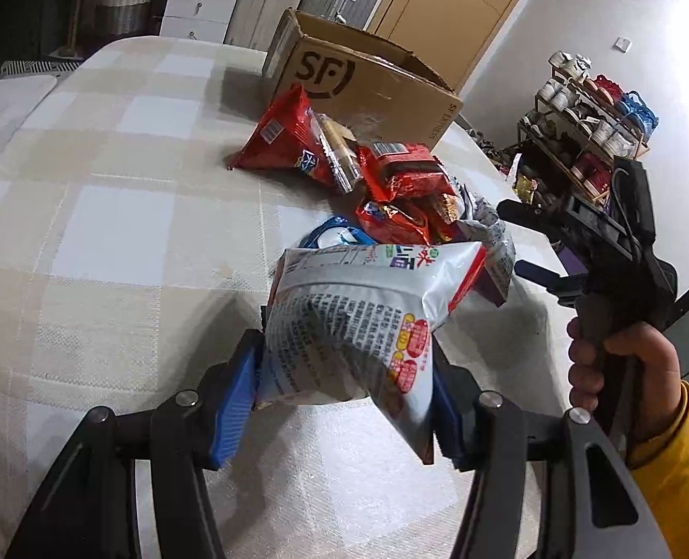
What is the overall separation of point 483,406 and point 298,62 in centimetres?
34.5

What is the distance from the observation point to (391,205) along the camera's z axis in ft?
0.817

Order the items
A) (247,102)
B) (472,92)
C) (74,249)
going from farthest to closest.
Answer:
(472,92) → (247,102) → (74,249)

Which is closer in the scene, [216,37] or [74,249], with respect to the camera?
[74,249]

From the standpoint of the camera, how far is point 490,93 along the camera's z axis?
7.920 ft

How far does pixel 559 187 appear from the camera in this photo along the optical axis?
1.728m

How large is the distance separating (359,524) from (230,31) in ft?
6.584

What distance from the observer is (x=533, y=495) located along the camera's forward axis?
167mm

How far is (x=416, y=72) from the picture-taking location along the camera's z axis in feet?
1.313

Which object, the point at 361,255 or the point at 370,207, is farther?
the point at 370,207

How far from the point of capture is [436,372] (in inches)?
3.60

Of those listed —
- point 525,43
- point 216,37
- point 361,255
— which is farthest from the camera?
point 525,43

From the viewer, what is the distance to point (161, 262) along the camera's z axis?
17.6cm

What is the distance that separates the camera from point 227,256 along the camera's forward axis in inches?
7.88

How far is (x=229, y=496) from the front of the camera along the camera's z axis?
0.383ft

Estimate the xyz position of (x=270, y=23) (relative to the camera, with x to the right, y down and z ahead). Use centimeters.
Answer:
(-39.5, -134.4, 124.5)

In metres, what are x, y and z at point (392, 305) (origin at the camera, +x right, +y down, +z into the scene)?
(0.014, 0.008, 0.096)

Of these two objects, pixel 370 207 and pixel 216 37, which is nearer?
pixel 370 207

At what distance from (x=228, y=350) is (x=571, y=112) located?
2259 mm

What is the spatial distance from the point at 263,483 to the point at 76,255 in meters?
0.173

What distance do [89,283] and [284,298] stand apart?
13.3 cm

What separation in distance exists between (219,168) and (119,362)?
184 mm

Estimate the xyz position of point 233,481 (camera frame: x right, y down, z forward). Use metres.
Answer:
(-0.052, 0.097, 0.122)
